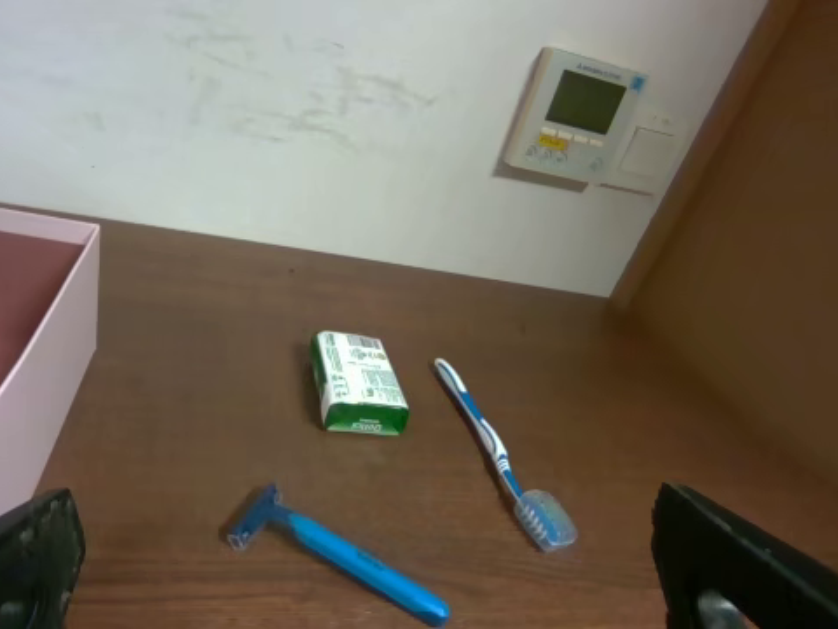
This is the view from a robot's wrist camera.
How far should I advance the hand so its fingertips are level with the blue handle at 421,603?
Roughly 12.0 cm.

I need to point straight at the blue handle at 421,603. How much left/right, how much up/down?
Move 3.3 cm to the right and 17.2 cm down to align with the blue handle at 421,603.

